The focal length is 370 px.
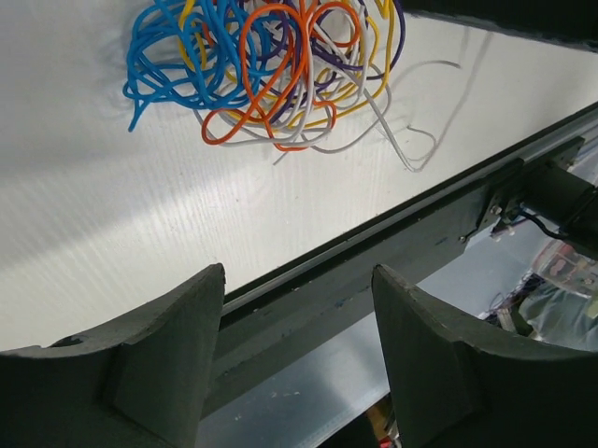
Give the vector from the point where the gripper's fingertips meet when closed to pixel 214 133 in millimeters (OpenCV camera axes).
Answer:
(-40, -68, 38)

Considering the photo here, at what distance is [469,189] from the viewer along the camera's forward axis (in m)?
0.40

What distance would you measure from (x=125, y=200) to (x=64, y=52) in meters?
0.07

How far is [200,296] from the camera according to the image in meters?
0.12

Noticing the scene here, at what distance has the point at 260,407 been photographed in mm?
436

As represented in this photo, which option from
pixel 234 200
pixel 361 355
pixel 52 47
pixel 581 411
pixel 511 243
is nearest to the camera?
pixel 581 411

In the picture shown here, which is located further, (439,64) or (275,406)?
(275,406)

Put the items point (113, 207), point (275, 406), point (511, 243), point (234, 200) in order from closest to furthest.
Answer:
1. point (113, 207)
2. point (234, 200)
3. point (275, 406)
4. point (511, 243)

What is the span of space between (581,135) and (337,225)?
17.04 inches

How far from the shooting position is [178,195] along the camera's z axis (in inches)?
7.82

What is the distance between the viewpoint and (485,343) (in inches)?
2.79

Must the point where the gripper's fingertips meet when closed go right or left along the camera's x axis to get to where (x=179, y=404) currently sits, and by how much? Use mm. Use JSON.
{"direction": "left", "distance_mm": 29}

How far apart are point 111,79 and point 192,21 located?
4.1cm

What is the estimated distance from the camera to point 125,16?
0.448 ft

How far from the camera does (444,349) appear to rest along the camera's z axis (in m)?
0.08

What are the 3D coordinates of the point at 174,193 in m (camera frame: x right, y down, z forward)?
(-0.065, -0.021, 0.196)

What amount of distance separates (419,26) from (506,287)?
0.79 m

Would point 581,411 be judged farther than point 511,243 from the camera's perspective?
No

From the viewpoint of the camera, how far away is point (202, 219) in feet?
0.72

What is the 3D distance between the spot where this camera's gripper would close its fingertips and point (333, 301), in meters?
0.23

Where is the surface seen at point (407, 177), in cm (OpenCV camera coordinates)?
(9.5, -4.8, 31.7)

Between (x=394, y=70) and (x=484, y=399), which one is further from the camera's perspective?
(x=394, y=70)

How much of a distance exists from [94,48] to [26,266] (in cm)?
10.7

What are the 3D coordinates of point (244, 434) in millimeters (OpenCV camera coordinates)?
(-65, 249, 459)

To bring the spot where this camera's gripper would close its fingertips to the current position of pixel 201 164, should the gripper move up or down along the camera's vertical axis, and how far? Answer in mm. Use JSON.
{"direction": "up", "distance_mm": 53}

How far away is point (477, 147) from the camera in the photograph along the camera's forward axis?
356 mm

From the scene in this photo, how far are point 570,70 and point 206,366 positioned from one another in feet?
1.46
